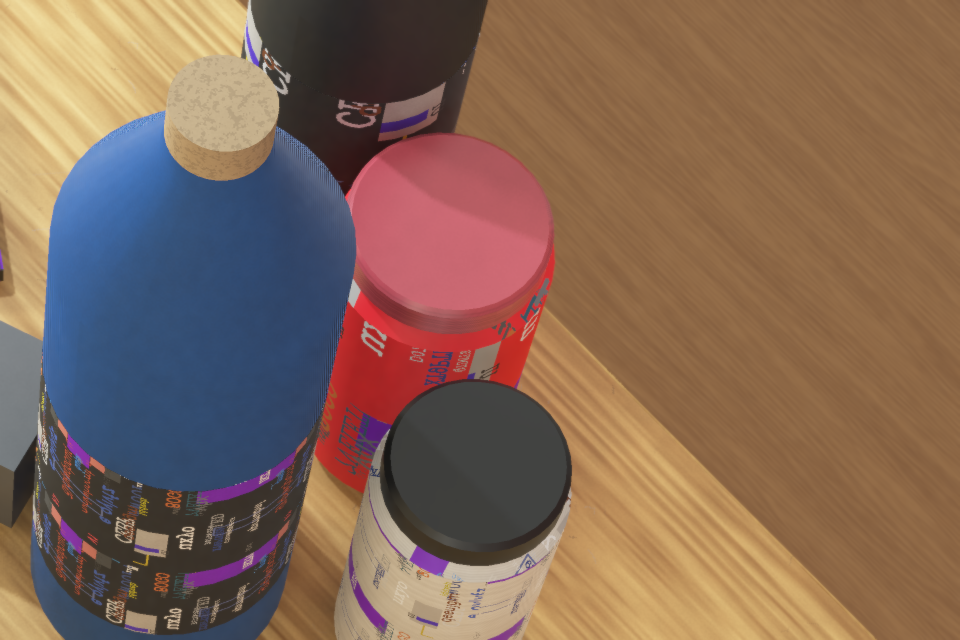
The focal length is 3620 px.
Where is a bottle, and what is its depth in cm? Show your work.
Position in the image: (185, 365)
Edges: (43, 340), (334, 359)
Size in pixels = √((334 - 43)² + (359 - 340)²) = 292 px
Real size ≈ 8.6 cm
Depth = focal length · real size / size in pixels = 3620 · 8.6 / 292 = 106.6 cm
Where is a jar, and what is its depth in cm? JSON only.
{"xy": [434, 285], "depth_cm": 114.3}
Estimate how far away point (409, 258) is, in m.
1.15
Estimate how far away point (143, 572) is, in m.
1.14
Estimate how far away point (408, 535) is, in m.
1.12
